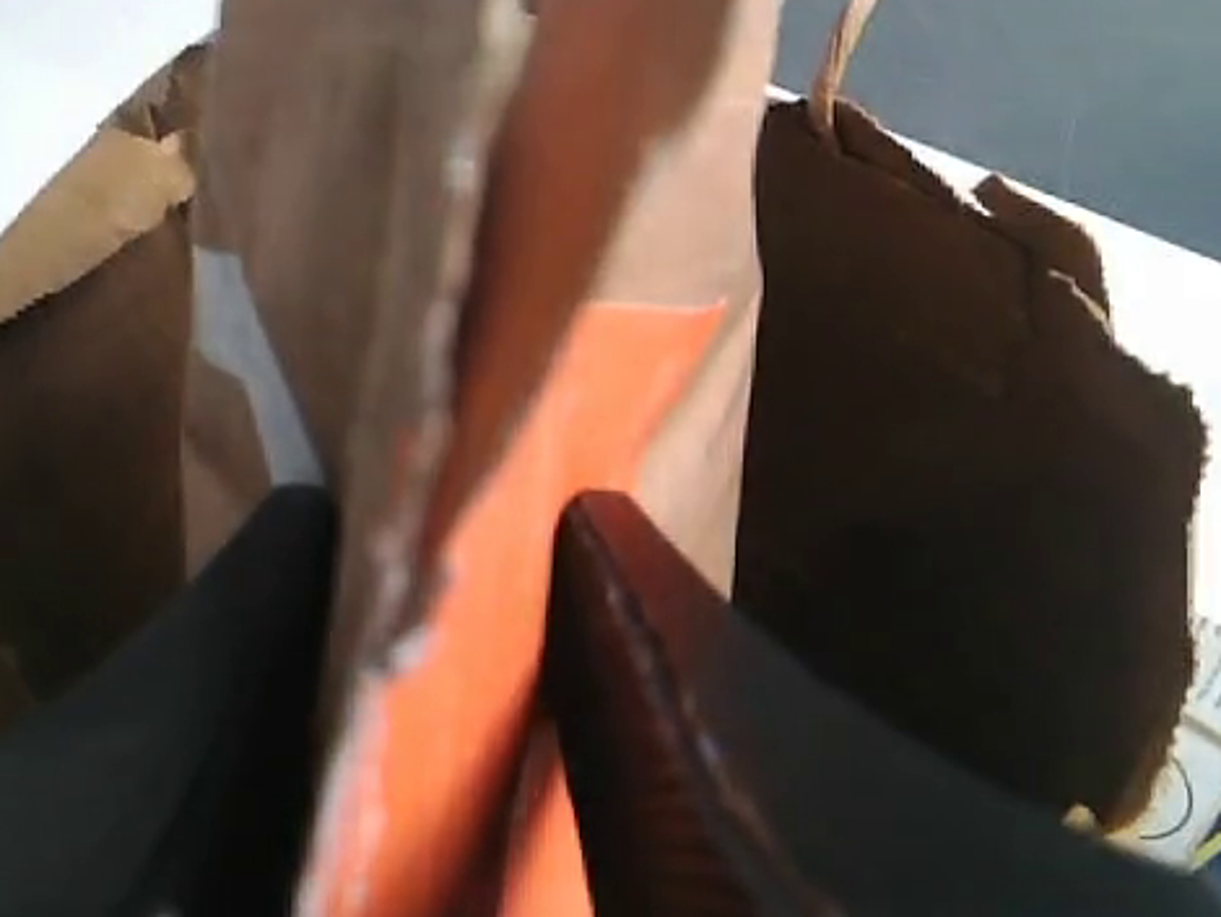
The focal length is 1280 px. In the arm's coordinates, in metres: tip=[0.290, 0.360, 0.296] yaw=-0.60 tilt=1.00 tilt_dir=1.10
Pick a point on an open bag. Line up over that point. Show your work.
Open bag: pixel (954, 419)
Where the gripper would land: (447, 649)
Error right in the image ≈ 0.072 m
Error up in the image ≈ 0.065 m
Image right, in the arm's axes = (cos(yaw), sin(yaw)) = (cos(-0.60), sin(-0.60)) = (0.825, -0.565)
Image up, in the arm's axes = (-sin(yaw), cos(yaw)) = (0.565, 0.825)
Move = error right · image right + error up · image up = 0.072 · (0.825, -0.565) + 0.065 · (0.565, 0.825) = (0.096, 0.013) m
Goal = tip + move = (0.290, 0.360) + (0.096, 0.013) = (0.386, 0.373) m
Distance to move = √(0.096² + 0.013²) = 0.097 m
Lined up before moving (within 0.02 m)? 0.097 ≥ 0.02, so no
